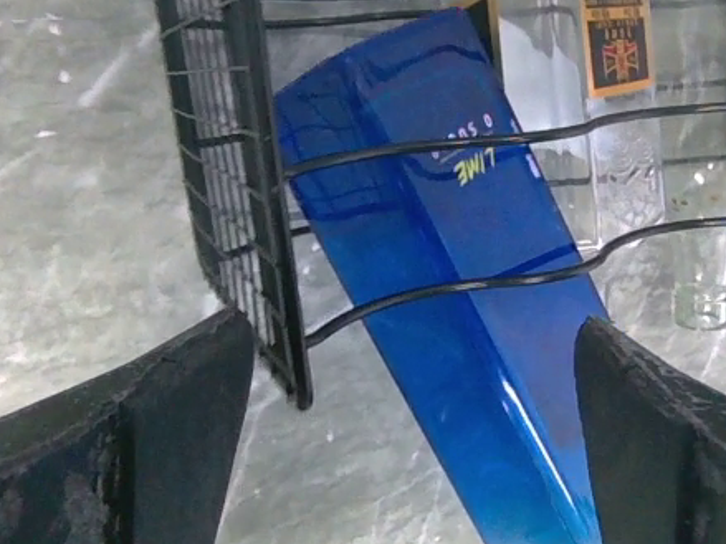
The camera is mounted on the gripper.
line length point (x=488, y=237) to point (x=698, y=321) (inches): 9.6
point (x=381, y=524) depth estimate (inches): 13.8
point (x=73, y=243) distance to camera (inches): 10.6
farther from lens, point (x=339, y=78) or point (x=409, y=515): point (x=409, y=515)
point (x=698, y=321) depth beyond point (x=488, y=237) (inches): 7.1
